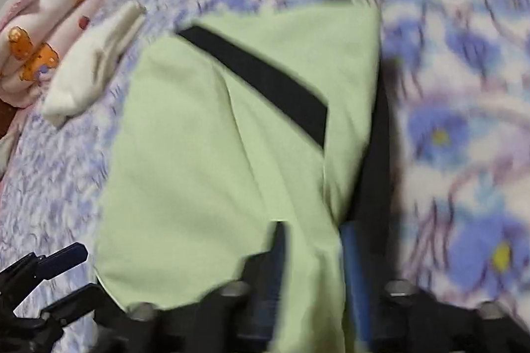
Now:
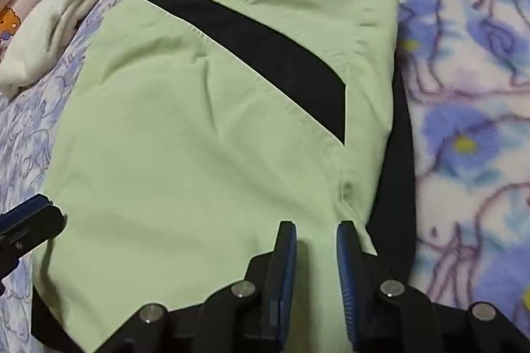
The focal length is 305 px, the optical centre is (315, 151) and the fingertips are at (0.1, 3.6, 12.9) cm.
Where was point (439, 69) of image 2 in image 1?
[420, 78]
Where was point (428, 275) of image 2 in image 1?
[412, 243]
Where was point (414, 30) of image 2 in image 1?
[401, 48]
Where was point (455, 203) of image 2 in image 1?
[432, 184]
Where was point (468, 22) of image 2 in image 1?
[446, 35]
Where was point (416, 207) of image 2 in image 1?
[399, 190]
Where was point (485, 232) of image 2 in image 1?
[457, 206]
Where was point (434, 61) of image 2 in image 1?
[417, 72]
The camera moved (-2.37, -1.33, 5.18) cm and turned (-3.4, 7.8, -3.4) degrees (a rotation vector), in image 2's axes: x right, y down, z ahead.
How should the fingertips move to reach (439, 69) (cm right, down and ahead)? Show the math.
Same point in image 1: (420, 78)
Lens distortion: noticeable, but triangulation still works here
Corrected for the turn = (420, 78) rotated by (3.4, -7.8, 3.4) degrees = (381, 67)
Parallax in x = 381 - 439 = -58 px
Pixels from centre = 381 - 315 = 66 px
Depth = (focal length * move right - pixels from centre * move ahead) / parallax = (305 * (-2.37) - 66 * 5.18) / (-58) = (-722.85 - 341.88) / (-58) = -1064.73 / (-58) = 18.4 cm
Right of the camera: about 8.1 cm
Down from the camera: about -5.4 cm
From the fingertips = (right, down, depth) - fingertips = (8.1, -5.4, 18.4) - (0.1, 3.6, 12.9) = (8.0, -9.0, 5.5) cm
Between the fingers? no
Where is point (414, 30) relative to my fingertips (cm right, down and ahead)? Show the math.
Same point in image 1: (401, 48)
Lens distortion: noticeable, but triangulation still works here
Corrected for the turn = (401, 48) rotated by (3.4, -7.8, 3.4) degrees = (365, 35)
Parallax in x = 365 - 414 = -49 px
Pixels from centre = 365 - 315 = 50 px
Depth = (focal length * move right - pixels from centre * move ahead) / parallax = (305 * (-2.37) - 50 * 5.18) / (-49) = (-722.85 - 259) / (-49) = -981.85 / (-49) = 20.0 cm
Right of the camera: about 7.1 cm
Down from the camera: about -8.7 cm
From the fingertips = (right, down, depth) - fingertips = (7.1, -8.7, 20.0) - (0.1, 3.6, 12.9) = (7.0, -12.3, 7.1) cm
Between the fingers? no
